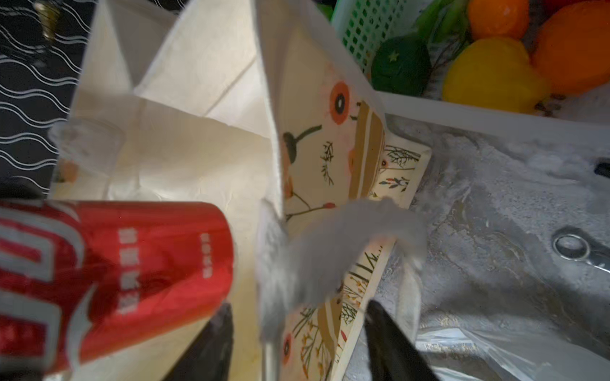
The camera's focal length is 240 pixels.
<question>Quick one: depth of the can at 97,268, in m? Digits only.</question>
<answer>0.09</answer>
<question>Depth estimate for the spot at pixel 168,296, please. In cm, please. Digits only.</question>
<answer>11</answer>
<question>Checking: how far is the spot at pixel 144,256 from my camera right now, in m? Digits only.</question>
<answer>0.11</answer>
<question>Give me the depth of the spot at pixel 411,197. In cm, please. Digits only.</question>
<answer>30</answer>
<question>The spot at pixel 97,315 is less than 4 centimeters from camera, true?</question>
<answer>No.</answer>
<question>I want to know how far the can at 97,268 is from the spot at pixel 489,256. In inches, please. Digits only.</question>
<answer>12</answer>
